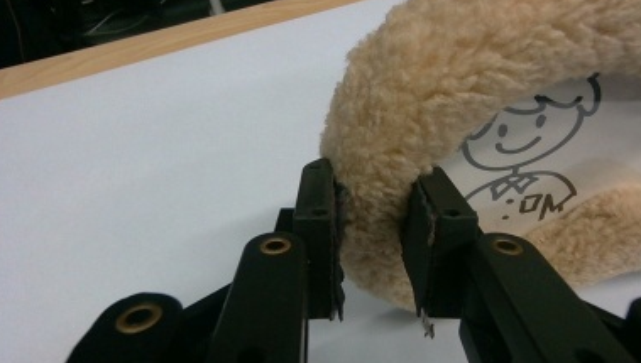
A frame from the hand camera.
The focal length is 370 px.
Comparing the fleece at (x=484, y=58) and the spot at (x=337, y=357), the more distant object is the spot at (x=337, y=357).
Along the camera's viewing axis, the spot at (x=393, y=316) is 16.8 centimeters out.
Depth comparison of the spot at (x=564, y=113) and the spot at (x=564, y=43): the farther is the spot at (x=564, y=113).
